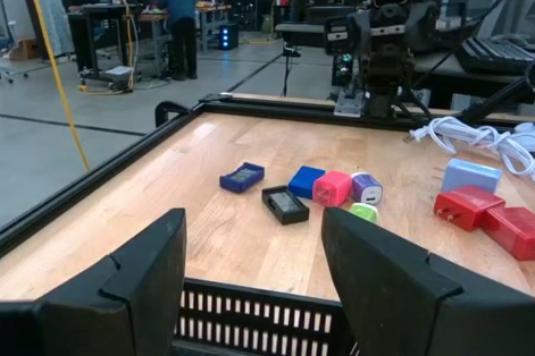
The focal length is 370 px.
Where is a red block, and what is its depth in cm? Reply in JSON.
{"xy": [333, 185], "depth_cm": 44.3}
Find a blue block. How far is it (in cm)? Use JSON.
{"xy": [467, 174], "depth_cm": 43.4}
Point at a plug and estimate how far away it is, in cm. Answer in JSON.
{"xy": [461, 206], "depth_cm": 40.4}
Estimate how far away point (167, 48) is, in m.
4.578
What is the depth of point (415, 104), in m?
0.761
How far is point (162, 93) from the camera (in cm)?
428.8
